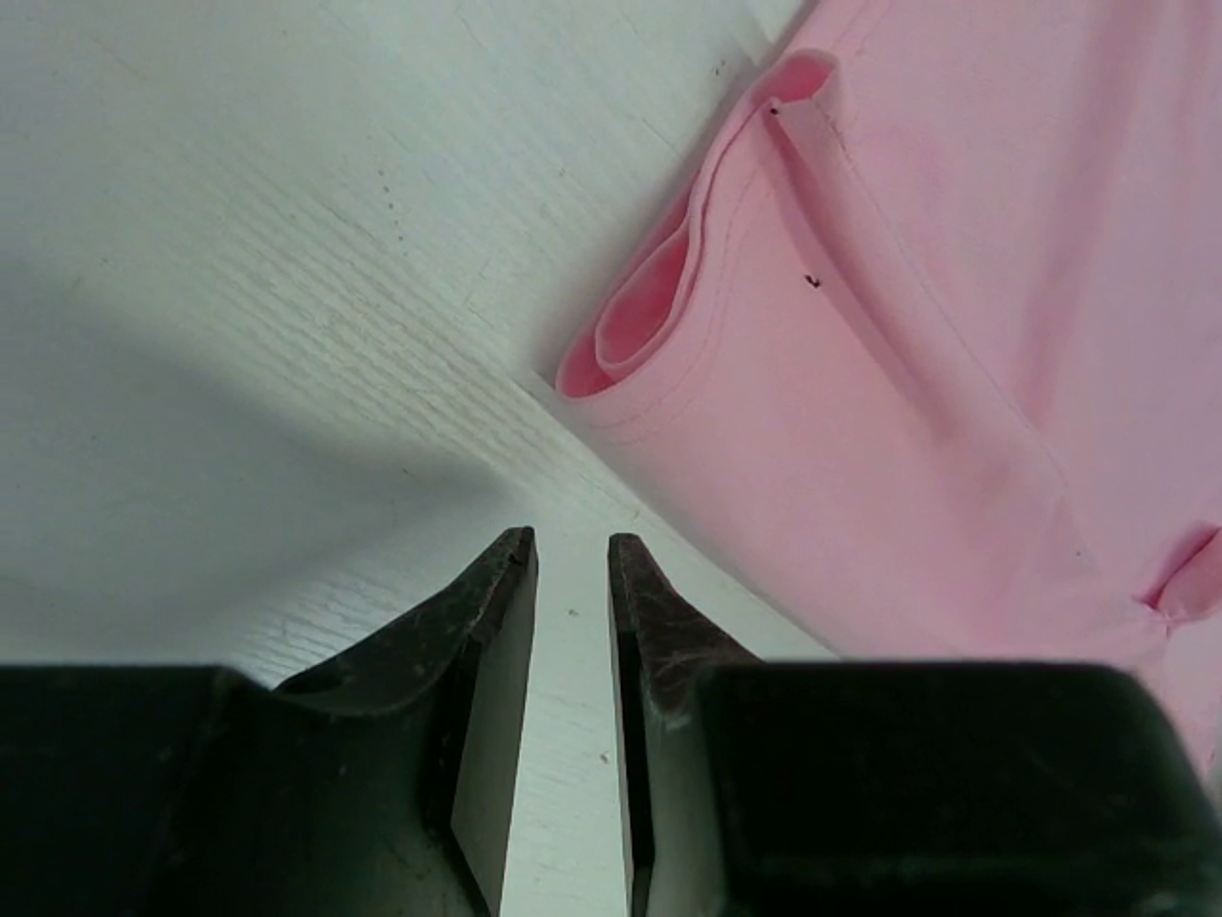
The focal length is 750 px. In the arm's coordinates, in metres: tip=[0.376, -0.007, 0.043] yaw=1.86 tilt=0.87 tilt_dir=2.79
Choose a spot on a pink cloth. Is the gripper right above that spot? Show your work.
Pink cloth: at (905, 354)
Going straight down, the gripper lands at: (510, 519)
Gap right in the picture ≈ 0.125 m
Gap up in the picture ≈ 0.033 m
Picture right, in the arm's axes = (cos(yaw), sin(yaw)) = (cos(1.86), sin(1.86)) = (-0.285, 0.958)
Picture up, in the arm's axes = (-sin(yaw), cos(yaw)) = (-0.958, -0.285)
Move = gap right × picture right + gap up × picture up = 0.125 × (-0.285, 0.958) + 0.033 × (-0.958, -0.285) = (-0.067, 0.110) m
Target = tip + move = (0.376, -0.007) + (-0.067, 0.110) = (0.309, 0.103) m
Length of the move = √((-0.067)² + 0.110²) = 0.129 m
Lined up (within 0.02 m)? 0.129 ≥ 0.02, so no
